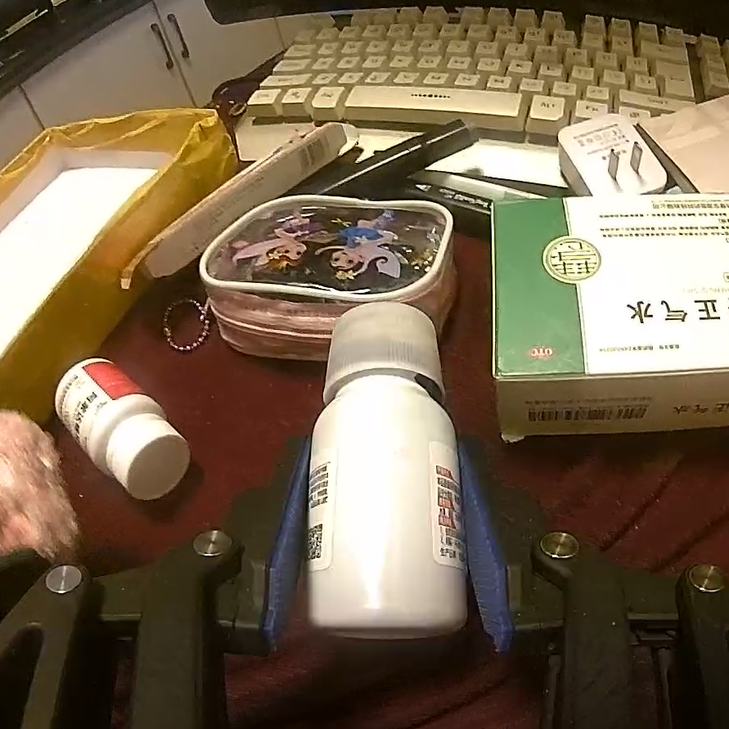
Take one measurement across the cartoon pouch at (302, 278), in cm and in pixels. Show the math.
Actual span ≈ 9.6 cm
Endpoints: (202, 278), (456, 278)
Apparent span = 456 - 202 = 254 px
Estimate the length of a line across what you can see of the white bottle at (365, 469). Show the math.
Actual span ≈ 3.1 cm
Endpoints: (310, 471), (458, 468)
Apparent span = sqrt((458 - 310)^2 + (471 - 468)^2) = 148 px
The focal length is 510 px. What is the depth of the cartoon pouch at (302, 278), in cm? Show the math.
Distance from the camera = focal length * actual span / apparent span = 510 * 9.6 / 254 = 19.3 cm
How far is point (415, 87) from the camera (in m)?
0.279
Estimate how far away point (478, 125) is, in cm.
26.0
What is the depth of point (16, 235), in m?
0.319
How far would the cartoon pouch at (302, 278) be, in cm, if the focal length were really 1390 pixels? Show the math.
Distance from the camera = focal length * actual span / apparent span = 1390 * 9.6 / 254 = 52.5 cm
